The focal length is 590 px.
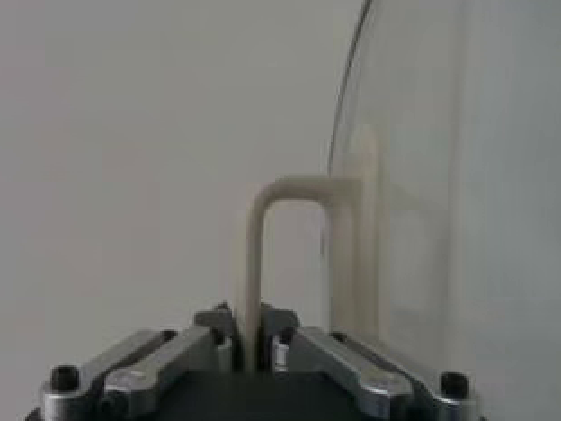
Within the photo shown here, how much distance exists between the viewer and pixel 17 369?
0.559 meters

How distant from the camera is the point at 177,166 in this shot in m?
0.544

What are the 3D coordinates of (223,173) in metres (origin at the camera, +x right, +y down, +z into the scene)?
(-0.054, -0.035, 0.548)

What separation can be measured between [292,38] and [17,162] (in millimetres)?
280

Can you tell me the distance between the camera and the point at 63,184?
0.537 metres

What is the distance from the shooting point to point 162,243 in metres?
0.553

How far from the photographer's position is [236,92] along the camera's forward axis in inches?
21.20

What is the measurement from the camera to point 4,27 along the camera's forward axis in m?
0.511

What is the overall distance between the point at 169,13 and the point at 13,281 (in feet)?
0.959

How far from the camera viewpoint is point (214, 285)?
56.4 centimetres

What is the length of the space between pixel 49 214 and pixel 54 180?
0.108 ft

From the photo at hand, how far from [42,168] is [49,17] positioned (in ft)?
0.457

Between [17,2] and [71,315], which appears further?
[71,315]

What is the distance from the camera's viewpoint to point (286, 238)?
56.3 centimetres

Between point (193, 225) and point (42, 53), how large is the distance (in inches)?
8.36

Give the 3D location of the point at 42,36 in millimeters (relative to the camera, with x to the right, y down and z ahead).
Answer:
(-219, -159, 515)

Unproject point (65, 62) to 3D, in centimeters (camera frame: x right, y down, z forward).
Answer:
(-19.8, -13.6, 52.0)

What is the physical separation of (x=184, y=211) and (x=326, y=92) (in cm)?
17.1

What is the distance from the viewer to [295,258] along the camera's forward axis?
1.860 ft
